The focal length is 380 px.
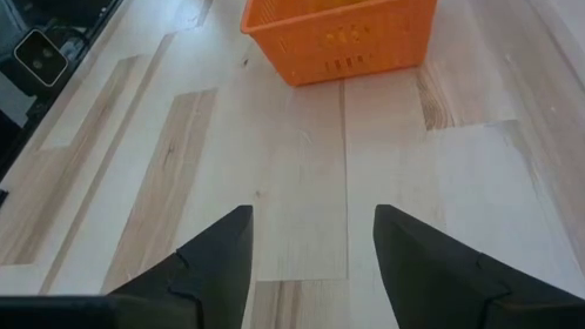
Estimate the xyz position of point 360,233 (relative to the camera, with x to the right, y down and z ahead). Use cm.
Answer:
(3.2, 3.3, 18.5)

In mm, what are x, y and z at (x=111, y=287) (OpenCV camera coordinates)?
(-99, 67, 205)

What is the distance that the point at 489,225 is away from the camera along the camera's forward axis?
17.3cm

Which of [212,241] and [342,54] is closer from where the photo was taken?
[212,241]

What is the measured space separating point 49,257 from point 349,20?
23.0cm

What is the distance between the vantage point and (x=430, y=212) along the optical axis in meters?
0.18

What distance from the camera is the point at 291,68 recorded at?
0.25 m

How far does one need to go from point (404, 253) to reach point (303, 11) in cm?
26.7

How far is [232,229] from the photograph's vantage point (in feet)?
0.28

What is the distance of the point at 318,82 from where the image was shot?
26.0cm

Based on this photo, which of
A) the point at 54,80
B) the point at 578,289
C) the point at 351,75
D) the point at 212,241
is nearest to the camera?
the point at 212,241

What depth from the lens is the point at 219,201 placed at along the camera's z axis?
22.1 cm

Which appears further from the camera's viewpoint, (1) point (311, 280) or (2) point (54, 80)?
(2) point (54, 80)

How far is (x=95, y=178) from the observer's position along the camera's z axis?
0.27 meters

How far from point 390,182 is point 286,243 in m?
0.06

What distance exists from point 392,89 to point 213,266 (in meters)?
0.20

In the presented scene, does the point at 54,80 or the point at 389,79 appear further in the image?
the point at 54,80

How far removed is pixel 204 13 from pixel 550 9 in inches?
11.39

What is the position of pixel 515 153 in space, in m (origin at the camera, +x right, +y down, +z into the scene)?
(0.110, -0.006, 0.190)

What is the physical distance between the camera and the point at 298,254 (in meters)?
0.19

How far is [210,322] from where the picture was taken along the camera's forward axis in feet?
0.21

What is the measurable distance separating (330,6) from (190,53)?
0.16 m

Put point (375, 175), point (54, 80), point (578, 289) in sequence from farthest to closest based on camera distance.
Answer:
1. point (54, 80)
2. point (375, 175)
3. point (578, 289)
